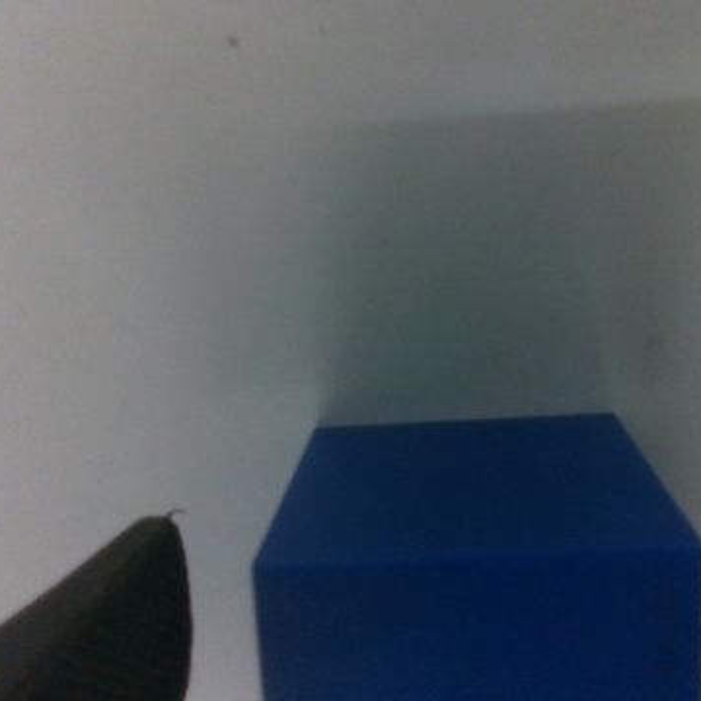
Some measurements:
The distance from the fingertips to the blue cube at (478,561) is 0.015 meters.
